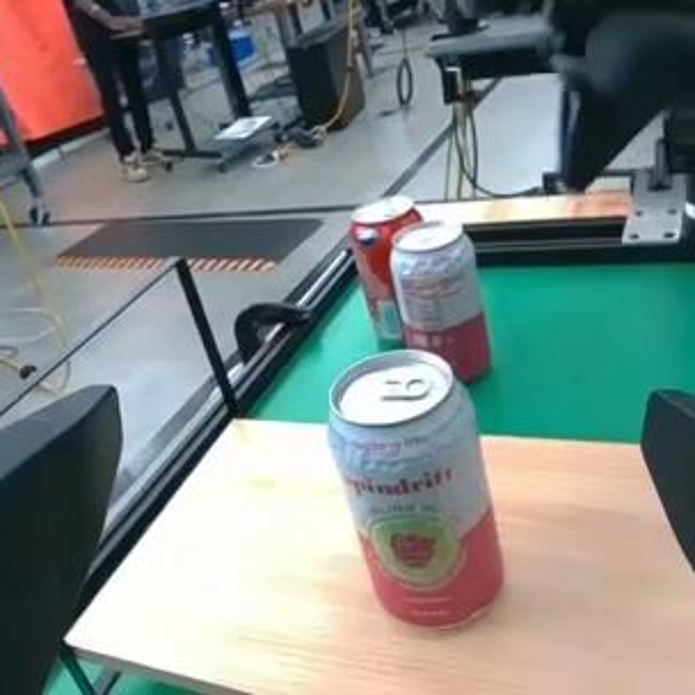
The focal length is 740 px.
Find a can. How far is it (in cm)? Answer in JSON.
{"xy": [414, 490], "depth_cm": 31.4}
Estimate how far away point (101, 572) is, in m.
0.491
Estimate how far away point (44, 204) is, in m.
4.747
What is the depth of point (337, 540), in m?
0.417
